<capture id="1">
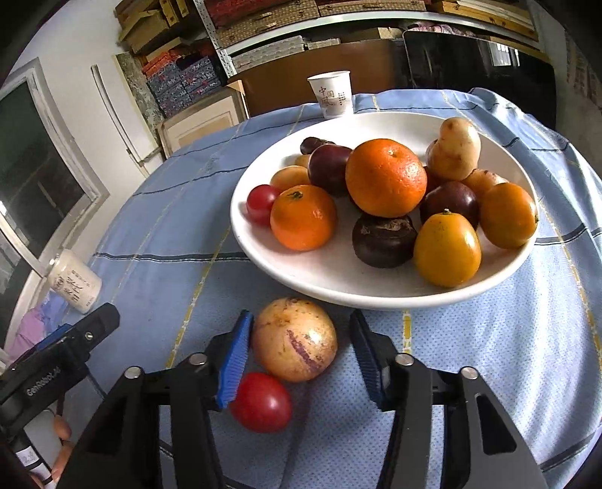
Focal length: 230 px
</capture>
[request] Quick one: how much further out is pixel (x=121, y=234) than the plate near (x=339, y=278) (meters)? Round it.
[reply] 0.18
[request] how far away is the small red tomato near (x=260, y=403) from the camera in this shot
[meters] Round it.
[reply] 0.09
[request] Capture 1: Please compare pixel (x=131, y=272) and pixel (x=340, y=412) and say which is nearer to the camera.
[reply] pixel (x=340, y=412)
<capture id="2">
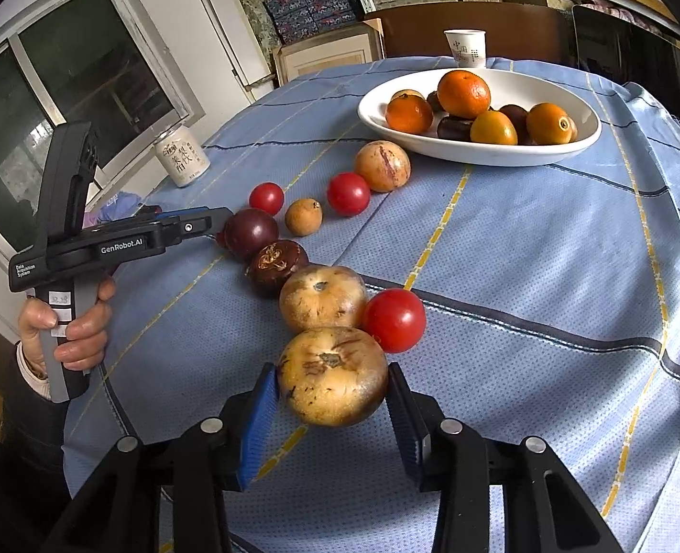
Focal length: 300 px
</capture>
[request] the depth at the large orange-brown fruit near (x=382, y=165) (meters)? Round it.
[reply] 0.20
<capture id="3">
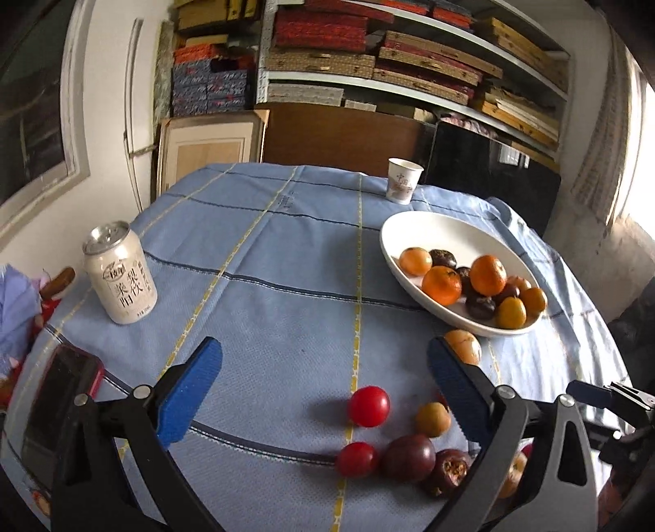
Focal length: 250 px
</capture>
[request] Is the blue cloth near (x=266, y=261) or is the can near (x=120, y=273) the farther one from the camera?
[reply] blue cloth
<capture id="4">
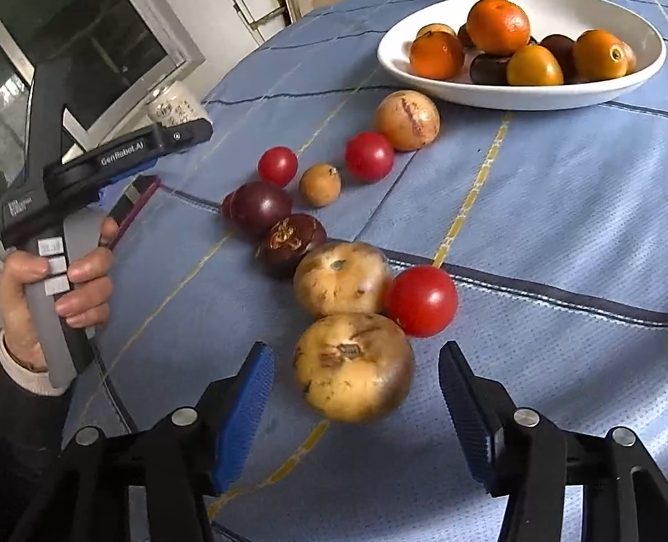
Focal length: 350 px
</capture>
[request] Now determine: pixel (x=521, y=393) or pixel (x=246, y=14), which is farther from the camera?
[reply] pixel (x=246, y=14)
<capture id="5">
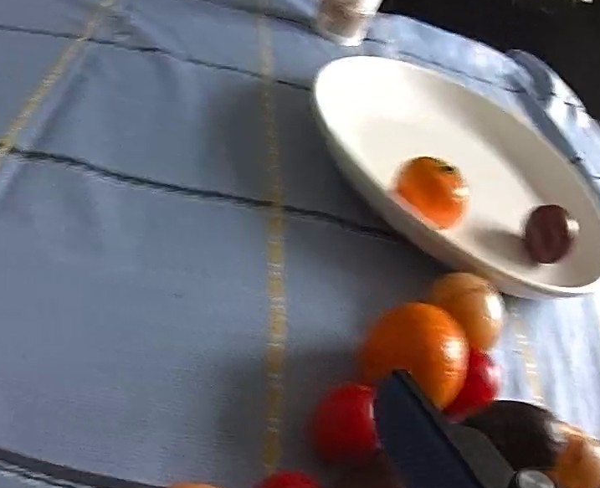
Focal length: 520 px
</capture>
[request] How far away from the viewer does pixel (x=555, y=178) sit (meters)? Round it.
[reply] 0.41
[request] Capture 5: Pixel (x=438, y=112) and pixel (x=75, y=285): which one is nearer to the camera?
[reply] pixel (x=75, y=285)
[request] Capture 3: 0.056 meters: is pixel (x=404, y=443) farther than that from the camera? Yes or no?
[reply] yes
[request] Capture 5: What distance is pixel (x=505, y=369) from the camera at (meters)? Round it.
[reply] 0.26
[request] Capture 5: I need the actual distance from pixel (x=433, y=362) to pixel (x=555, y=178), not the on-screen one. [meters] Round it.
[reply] 0.30
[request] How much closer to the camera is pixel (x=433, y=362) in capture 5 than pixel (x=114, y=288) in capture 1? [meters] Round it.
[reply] 0.03
